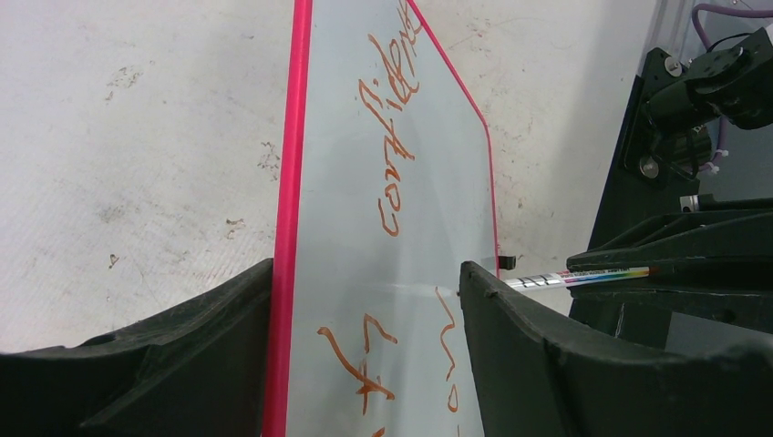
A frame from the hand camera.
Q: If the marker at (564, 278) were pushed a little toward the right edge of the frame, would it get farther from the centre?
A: yes
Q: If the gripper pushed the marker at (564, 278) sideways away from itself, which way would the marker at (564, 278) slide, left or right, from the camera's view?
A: right
